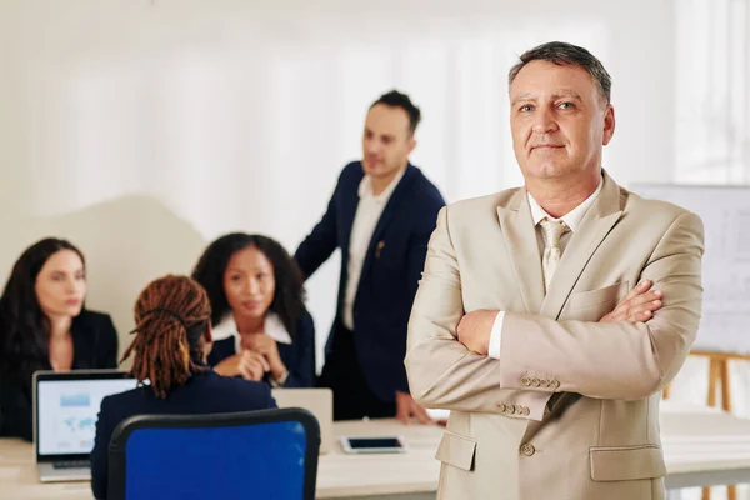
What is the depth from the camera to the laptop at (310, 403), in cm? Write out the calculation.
Opposite edges: (320, 388), (320, 454)
Actual size parallel to the image plane ≈ 21.1 cm
Size in pixels = 454 − 388 = 66 px
Focal length ≈ 1060 px
Distance from the camera = focal length × actual size / size in pixels = 1060 × 21.1 / 66 = 338.9 cm
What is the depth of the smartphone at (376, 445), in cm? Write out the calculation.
Opposite edges: (341, 446), (404, 445)
Actual size parallel to the image plane ≈ 20.0 cm
Size in pixels = √((404 − 341)² + (446 − 445)²) = 63 px
Distance from the camera = focal length × actual size / size in pixels = 1060 × 20.0 / 63 = 336.5 cm
